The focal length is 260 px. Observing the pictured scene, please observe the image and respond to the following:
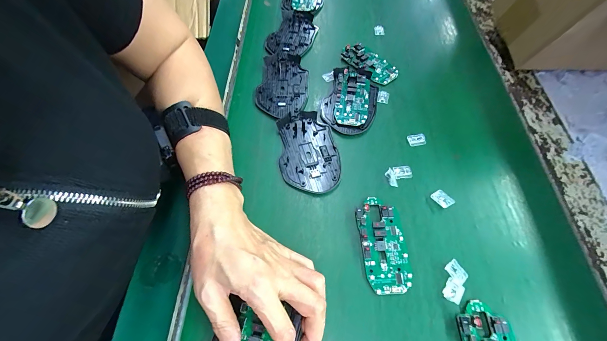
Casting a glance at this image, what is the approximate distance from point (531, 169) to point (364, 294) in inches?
10.16

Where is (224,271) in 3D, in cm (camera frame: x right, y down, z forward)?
(-6.2, 8.0, 20.6)

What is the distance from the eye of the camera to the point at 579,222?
0.915 feet

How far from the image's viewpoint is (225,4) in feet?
1.521

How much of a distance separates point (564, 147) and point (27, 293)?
1.695ft

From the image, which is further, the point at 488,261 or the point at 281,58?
the point at 281,58

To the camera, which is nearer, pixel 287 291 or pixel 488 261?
pixel 287 291

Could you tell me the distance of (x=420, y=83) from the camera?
0.409 m

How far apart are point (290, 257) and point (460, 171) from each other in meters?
0.230

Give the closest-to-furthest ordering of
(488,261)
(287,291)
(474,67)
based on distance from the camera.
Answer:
(287,291) < (488,261) < (474,67)

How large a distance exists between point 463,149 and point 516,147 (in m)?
0.064

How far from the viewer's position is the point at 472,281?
10.11 inches

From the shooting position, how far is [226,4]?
1.521 feet

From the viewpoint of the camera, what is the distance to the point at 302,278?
230mm

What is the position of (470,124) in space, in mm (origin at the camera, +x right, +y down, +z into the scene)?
(224, -62, 350)

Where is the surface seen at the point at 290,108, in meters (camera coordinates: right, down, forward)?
(-0.018, -0.086, 0.362)

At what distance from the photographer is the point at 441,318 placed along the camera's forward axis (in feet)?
0.793

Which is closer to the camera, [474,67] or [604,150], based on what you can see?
[604,150]

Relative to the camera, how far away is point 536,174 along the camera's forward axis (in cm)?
31.4

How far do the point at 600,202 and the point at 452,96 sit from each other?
202 millimetres

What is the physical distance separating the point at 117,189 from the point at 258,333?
0.168 m

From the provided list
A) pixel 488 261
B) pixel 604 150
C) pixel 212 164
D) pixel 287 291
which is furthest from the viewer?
pixel 604 150

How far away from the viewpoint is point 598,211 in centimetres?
28.4
